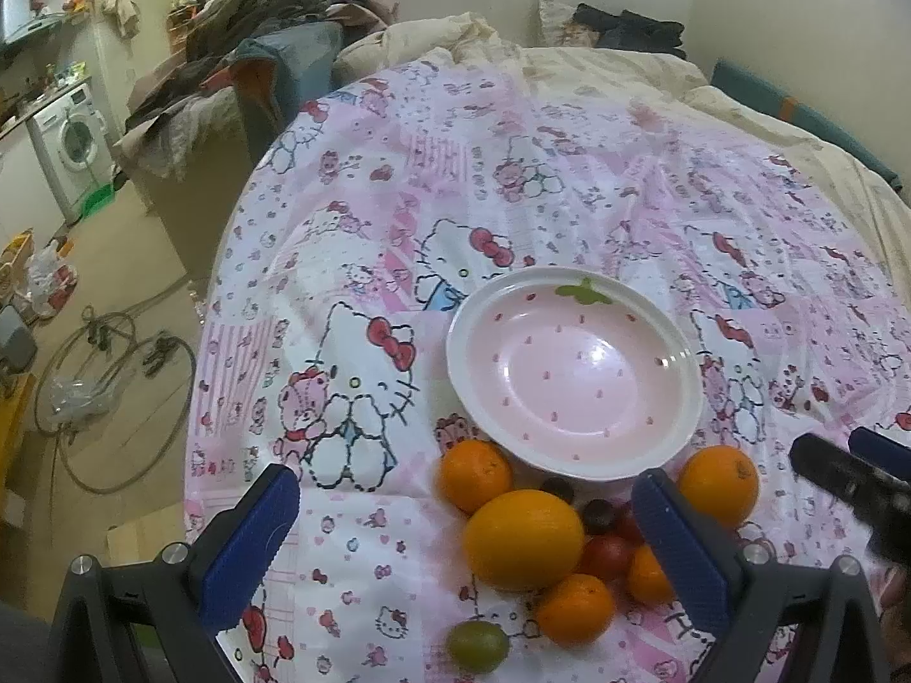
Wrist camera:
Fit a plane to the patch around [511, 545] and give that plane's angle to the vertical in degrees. 66 deg
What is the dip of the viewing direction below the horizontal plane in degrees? 52 deg
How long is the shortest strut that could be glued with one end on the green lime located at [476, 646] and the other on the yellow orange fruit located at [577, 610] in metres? 0.02 m
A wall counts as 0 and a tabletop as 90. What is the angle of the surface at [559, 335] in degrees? 86 deg
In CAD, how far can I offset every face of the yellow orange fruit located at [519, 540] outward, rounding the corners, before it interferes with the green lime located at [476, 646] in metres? 0.02 m
